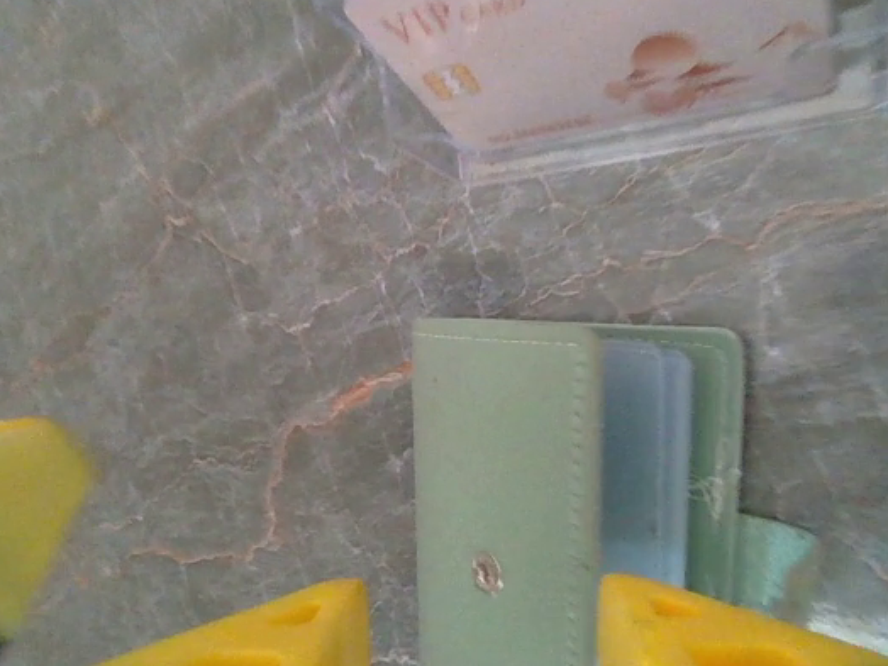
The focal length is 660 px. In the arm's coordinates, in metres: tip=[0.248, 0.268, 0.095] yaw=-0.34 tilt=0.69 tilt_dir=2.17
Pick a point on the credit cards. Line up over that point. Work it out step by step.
Credit cards: pixel (607, 39)
Spot straight below the gripper: (582, 536)
Gap right in the picture ≈ -0.002 m
Gap up in the picture ≈ 0.095 m
Picture right, in the arm's axes = (cos(yaw), sin(yaw)) = (cos(-0.34), sin(-0.34)) = (0.943, -0.333)
Picture up, in the arm's axes = (-sin(yaw), cos(yaw)) = (0.333, 0.943)
Move = gap right * picture right + gap up * picture up = -0.002 * (0.943, -0.333) + 0.095 * (0.333, 0.943) = (0.030, 0.090) m
Goal = tip + move = (0.248, 0.268) + (0.030, 0.090) = (0.278, 0.358) m
Distance to move = sqrt(0.030^2 + 0.090^2) = 0.095 m
Already lined up (within 0.02 m)? 0.095 >= 0.02, so no
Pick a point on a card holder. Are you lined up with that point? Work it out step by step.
Card holder: pixel (497, 514)
Spot straight below the gripper: (582, 536)
Gap right in the picture ≈ -0.021 m
Gap up in the picture ≈ 0.000 m
Picture right, in the arm's axes = (cos(yaw), sin(yaw)) = (cos(-0.34), sin(-0.34)) = (0.943, -0.333)
Picture up, in the arm's axes = (-sin(yaw), cos(yaw)) = (0.333, 0.943)
Move = gap right * picture right + gap up * picture up = -0.021 * (0.943, -0.333) + 0.000 * (0.333, 0.943) = (-0.020, 0.007) m
Goal = tip + move = (0.248, 0.268) + (-0.020, 0.007) = (0.228, 0.275) m
Distance to move = sqrt((-0.020)^2 + 0.007^2) = 0.021 m
Lined up (within 0.02 m)? 0.021 >= 0.02, so no
